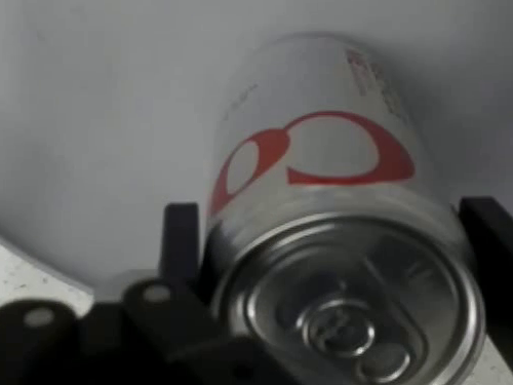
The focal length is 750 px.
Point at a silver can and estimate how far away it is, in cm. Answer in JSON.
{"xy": [334, 245], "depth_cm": 13.4}
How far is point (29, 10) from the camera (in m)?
0.229
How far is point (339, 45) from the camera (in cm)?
21.7
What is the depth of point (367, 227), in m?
0.133
